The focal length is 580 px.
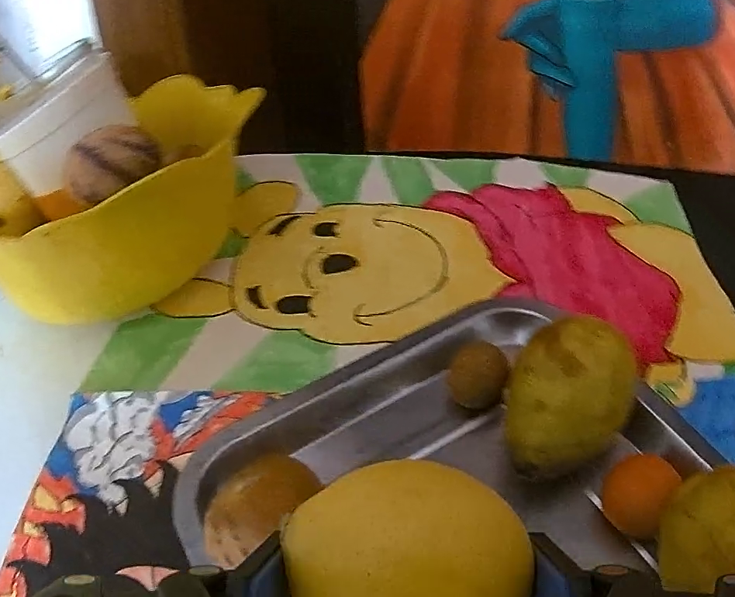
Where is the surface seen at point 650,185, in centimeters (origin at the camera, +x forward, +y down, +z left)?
(41.3, -9.8, -22.0)

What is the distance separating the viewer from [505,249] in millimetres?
359

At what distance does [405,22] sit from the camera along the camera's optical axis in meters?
0.584

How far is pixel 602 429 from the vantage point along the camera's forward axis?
0.642 feet

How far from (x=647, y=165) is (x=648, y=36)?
0.170 metres

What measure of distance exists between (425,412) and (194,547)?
11.6cm

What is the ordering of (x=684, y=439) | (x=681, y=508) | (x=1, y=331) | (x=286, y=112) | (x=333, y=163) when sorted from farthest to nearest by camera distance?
(x=286, y=112), (x=333, y=163), (x=1, y=331), (x=684, y=439), (x=681, y=508)

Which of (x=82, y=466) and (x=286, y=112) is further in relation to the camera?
(x=286, y=112)

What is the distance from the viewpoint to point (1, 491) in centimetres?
23.9

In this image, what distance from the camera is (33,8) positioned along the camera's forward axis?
38.0 centimetres

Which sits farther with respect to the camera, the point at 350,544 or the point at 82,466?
the point at 82,466

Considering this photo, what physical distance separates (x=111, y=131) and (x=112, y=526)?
0.184 metres

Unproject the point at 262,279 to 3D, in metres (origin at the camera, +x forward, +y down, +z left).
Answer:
(0.357, -0.013, 0.065)

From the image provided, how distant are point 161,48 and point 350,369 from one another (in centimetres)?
31.7

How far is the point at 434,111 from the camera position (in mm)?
651

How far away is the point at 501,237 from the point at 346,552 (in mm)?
288

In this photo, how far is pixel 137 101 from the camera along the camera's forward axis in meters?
0.400

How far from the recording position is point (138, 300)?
0.316m

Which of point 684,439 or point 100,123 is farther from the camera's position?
point 100,123

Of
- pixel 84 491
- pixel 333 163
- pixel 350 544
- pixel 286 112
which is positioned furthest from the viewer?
pixel 286 112

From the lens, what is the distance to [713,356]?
0.264 m

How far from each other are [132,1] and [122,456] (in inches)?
13.38

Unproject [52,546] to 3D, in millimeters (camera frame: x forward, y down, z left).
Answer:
(213, 104, 145)
